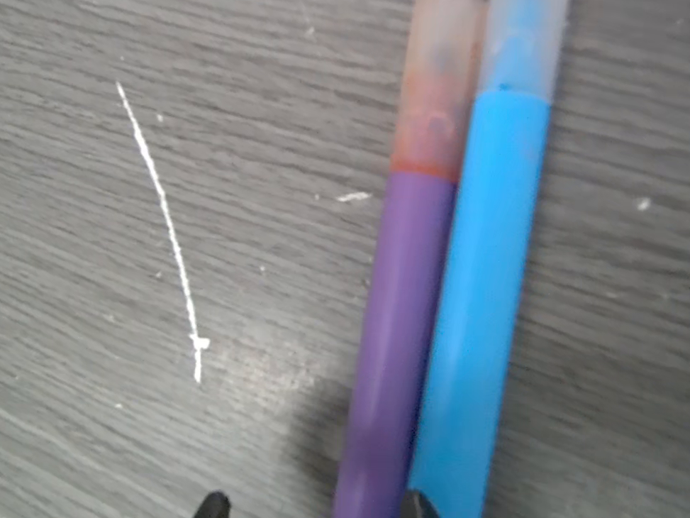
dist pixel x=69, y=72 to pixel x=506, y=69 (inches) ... 5
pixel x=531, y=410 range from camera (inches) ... 4
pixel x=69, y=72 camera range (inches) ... 5
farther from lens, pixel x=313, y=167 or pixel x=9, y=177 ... pixel x=9, y=177
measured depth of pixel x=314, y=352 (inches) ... 5
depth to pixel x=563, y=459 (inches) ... 4
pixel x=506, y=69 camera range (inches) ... 4
